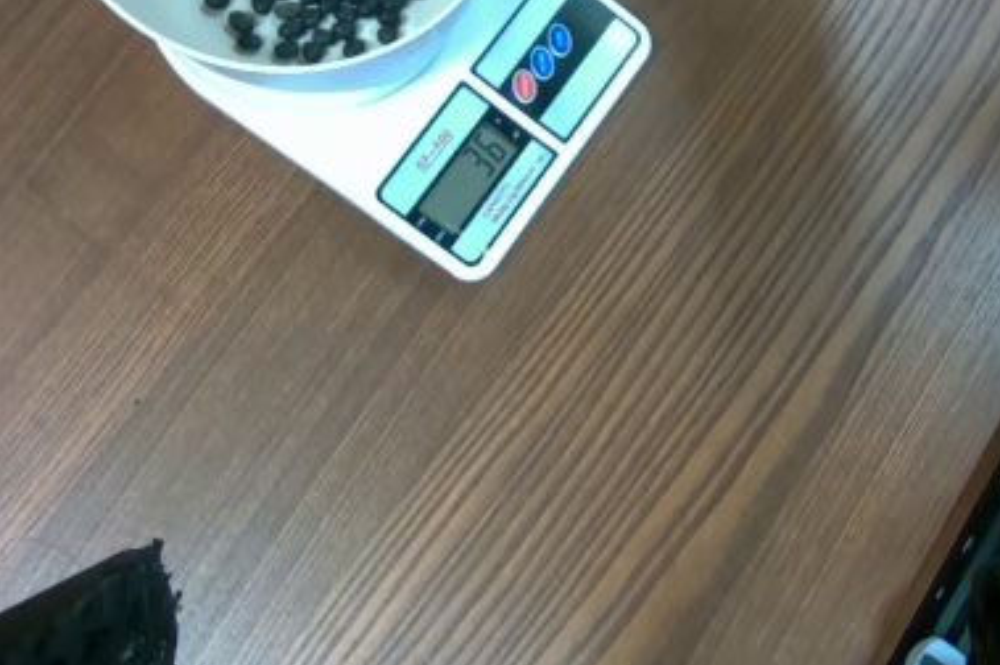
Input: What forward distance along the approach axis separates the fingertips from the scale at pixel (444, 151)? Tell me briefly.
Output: Roughly 30.2 cm ahead of the tips.
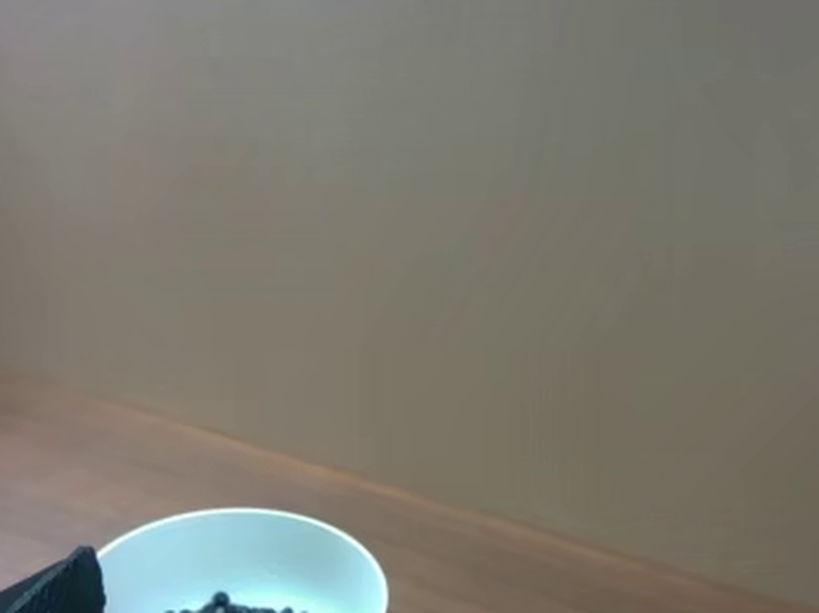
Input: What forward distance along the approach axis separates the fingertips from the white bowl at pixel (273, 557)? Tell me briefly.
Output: Roughly 31.4 cm ahead of the tips.
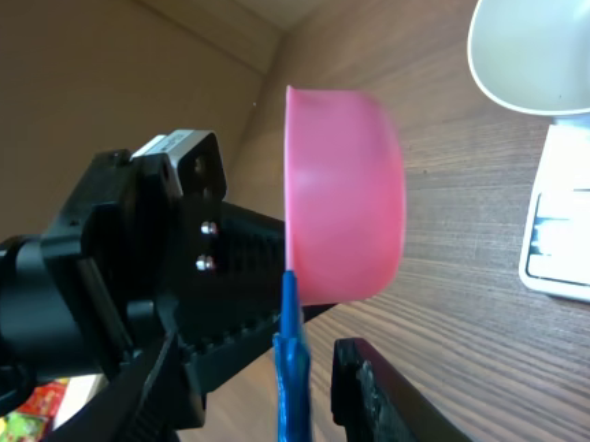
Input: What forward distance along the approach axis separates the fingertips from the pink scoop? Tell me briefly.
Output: Roughly 4.4 cm ahead of the tips.
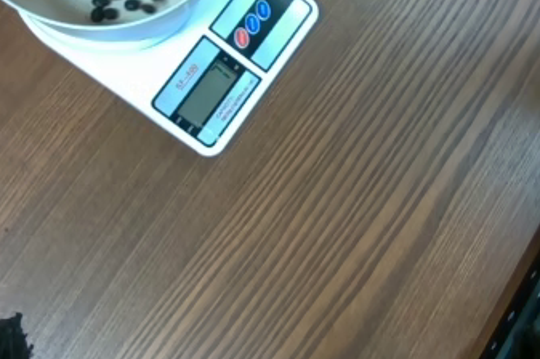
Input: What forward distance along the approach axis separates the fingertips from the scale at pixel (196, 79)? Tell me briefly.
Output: Roughly 30.1 cm ahead of the tips.
